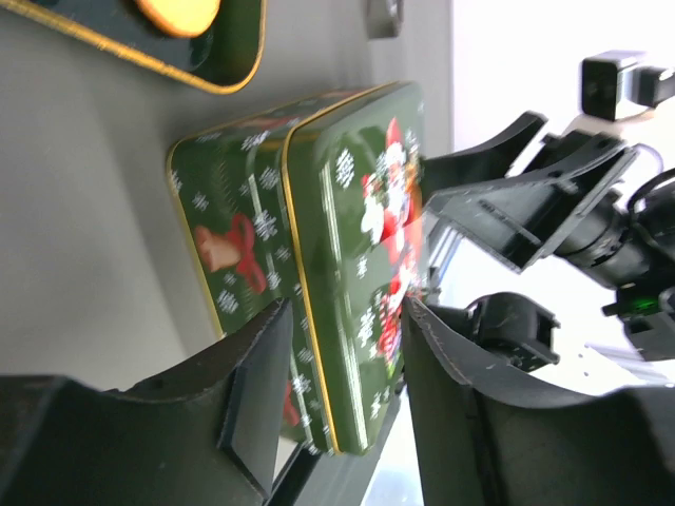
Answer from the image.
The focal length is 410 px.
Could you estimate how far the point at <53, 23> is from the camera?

10.5 centimetres

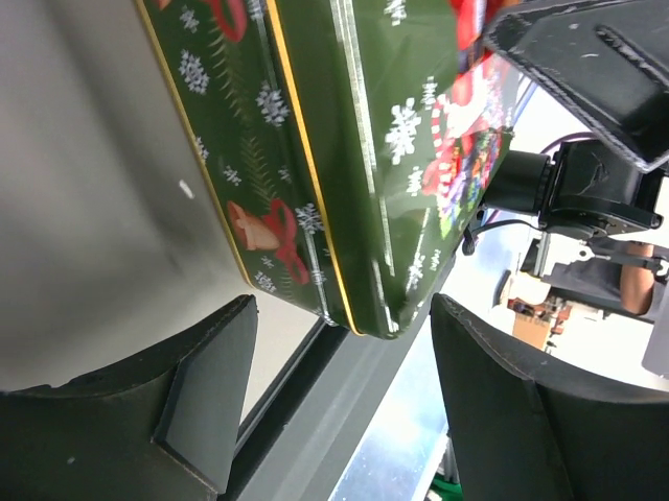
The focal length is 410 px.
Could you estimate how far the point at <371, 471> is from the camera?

39.5 centimetres

